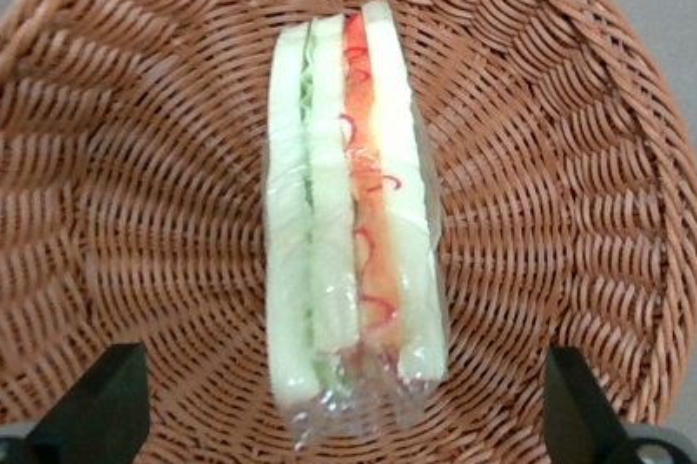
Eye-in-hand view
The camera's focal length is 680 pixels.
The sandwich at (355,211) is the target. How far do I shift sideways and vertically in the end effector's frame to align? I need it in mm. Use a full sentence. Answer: The alignment correction needed for the sandwich at (355,211) in the gripper's own frame is 1 mm left and 26 mm up.
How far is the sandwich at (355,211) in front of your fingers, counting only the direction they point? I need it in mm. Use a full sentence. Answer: Projected onto the approach axis, the distance from the fingertips to the sandwich at (355,211) comes to 37 mm.
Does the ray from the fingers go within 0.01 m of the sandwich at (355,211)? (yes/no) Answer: no
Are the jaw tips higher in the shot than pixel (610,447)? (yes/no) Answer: Yes.
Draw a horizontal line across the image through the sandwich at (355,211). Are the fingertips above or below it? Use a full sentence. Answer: The fingertips appear below the sandwich at (355,211) in the image.
